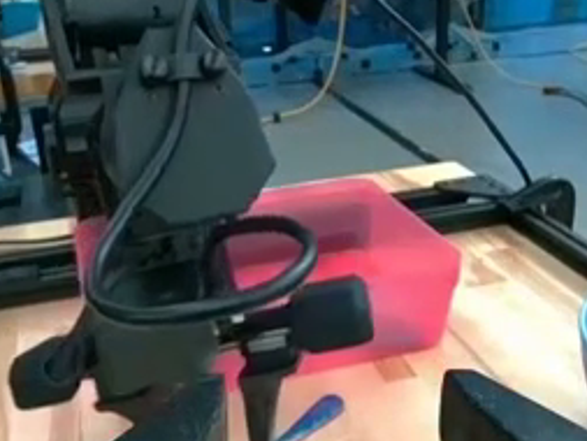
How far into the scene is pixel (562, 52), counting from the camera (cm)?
509.7 cm
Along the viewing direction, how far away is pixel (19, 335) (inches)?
22.6 in
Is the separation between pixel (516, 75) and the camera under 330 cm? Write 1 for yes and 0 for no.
0
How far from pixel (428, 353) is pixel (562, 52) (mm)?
5013 mm
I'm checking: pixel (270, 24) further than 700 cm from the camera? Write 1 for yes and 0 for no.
0
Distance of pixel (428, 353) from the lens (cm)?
52.4 cm
